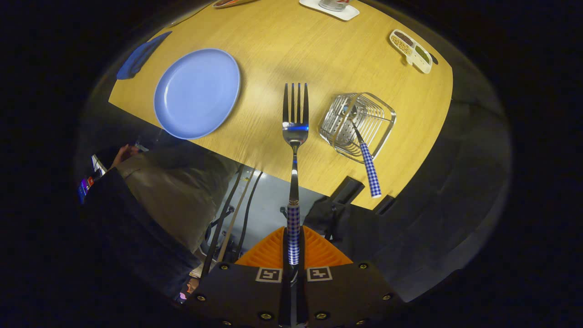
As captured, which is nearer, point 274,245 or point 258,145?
point 274,245

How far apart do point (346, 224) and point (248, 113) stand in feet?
3.85

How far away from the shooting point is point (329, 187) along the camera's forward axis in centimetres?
36.3

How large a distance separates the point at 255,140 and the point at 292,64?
0.19m

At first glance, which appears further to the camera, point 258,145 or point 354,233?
point 354,233

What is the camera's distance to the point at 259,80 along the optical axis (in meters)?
0.22

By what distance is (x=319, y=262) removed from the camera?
0.08 metres

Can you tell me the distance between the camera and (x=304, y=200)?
1356 mm

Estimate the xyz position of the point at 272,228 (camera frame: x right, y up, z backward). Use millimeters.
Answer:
(-260, -745, -1544)

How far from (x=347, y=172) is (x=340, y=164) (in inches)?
1.33

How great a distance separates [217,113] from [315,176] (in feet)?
0.85

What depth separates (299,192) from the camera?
51.00 inches

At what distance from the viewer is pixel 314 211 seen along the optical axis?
4.457 ft

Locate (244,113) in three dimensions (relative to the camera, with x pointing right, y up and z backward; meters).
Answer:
(-0.096, 0.123, -0.253)

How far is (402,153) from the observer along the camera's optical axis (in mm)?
326

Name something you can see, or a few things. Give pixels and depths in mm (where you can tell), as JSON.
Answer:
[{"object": "wire cutlery holder", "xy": [357, 125]}, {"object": "fork", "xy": [295, 123]}, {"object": "spoon", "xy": [367, 161], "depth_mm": 199}, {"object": "blue plate", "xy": [196, 93], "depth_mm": 209}, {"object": "white tray", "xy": [345, 14]}, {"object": "blue cloth", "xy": [139, 57]}]

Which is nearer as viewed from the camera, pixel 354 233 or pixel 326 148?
pixel 326 148

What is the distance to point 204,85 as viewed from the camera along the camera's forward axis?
20.2cm
